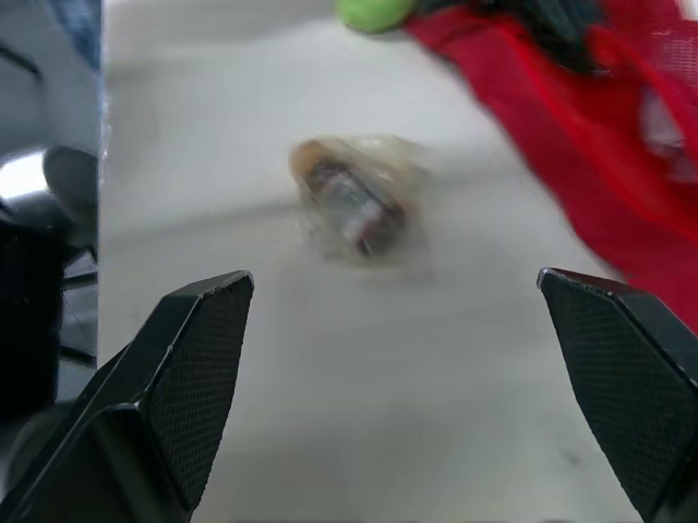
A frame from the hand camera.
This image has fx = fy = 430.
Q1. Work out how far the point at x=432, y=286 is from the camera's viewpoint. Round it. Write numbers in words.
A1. Eighteen centimetres.

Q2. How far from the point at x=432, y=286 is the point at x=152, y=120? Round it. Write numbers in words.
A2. Nineteen centimetres.

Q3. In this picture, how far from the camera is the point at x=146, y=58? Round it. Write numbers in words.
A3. Twenty-seven centimetres.

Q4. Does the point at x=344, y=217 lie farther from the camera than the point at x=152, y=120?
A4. No.

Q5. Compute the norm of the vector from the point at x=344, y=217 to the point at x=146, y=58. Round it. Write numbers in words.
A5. Eighteen centimetres.

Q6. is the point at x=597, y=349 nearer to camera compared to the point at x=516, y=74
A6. Yes.

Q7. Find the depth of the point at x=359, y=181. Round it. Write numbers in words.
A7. Twenty-one centimetres.

